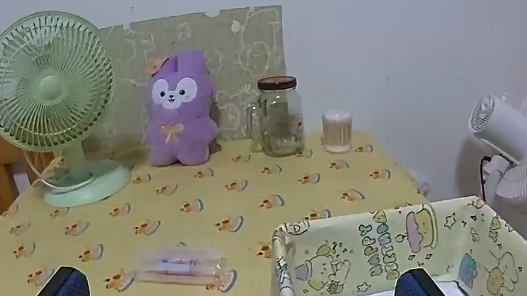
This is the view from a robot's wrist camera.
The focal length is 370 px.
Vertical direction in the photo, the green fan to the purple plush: down.
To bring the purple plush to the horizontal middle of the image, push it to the right.
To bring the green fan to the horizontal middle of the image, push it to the right.
